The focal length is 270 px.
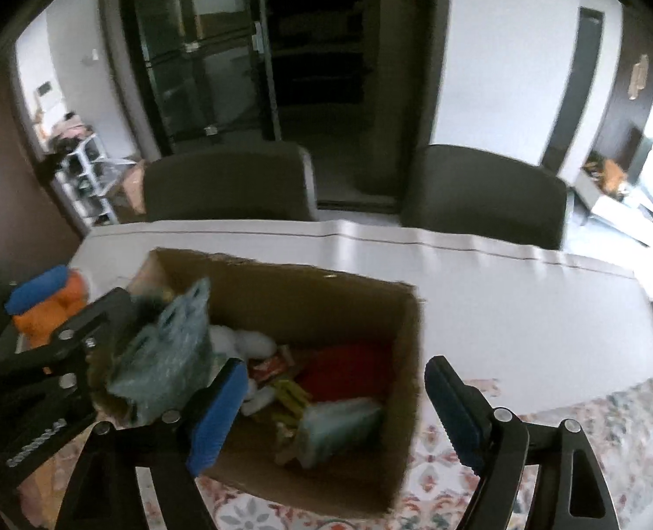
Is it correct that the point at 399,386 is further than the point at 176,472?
Yes

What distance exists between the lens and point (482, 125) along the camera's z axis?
3.121 ft

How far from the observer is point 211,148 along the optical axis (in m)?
0.427

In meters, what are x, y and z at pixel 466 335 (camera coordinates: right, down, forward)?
(0.182, 0.089, 0.307)

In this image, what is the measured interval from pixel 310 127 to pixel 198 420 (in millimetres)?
1493

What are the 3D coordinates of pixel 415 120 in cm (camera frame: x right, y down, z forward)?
(42.8, -72.5, 115.3)

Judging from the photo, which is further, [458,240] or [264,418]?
[458,240]

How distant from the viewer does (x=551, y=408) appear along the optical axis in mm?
224

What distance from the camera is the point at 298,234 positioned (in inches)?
16.97

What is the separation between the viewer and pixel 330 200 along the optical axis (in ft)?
5.297

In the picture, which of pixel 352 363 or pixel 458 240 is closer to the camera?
pixel 352 363

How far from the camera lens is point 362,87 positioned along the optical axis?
3.689 feet

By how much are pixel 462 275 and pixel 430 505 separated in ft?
1.032

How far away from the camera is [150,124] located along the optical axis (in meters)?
1.172

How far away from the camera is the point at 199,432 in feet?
0.208

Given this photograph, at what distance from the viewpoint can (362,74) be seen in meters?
1.070

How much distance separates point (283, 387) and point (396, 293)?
0.134 metres

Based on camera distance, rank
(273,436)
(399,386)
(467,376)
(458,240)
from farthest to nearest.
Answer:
(458,240) → (467,376) → (273,436) → (399,386)

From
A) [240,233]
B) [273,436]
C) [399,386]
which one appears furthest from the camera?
[240,233]

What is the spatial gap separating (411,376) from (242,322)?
19.2cm

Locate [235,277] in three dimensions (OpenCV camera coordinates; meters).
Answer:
(-0.074, 0.009, 0.212)

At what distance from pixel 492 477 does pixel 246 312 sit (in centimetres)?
24.9

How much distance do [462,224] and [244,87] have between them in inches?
46.77
